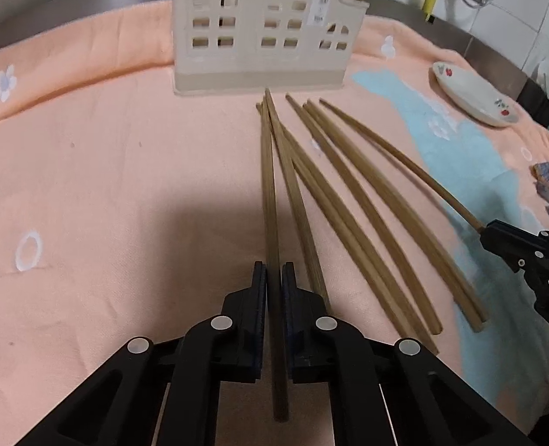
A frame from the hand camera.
whats closer to the camera point column 402, row 265 or point column 365, row 88
Answer: Point column 402, row 265
depth of point column 436, row 86
No need to be exact.
Answer: 344 millimetres
Is it more than 90 millimetres from the camera to point column 374, row 319?
Answer: Yes
